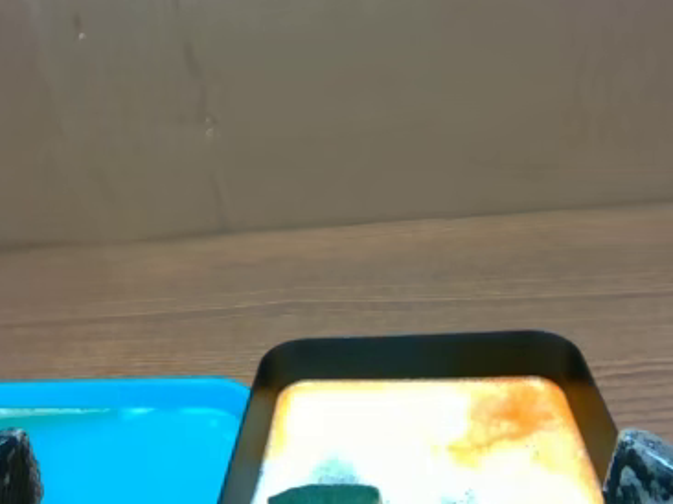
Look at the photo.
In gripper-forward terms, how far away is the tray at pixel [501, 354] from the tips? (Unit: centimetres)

23.5 centimetres

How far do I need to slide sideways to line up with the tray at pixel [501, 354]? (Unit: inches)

Right by 4.4 inches

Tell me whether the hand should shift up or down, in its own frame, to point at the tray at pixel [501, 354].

Down

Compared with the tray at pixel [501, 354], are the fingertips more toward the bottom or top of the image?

Bottom

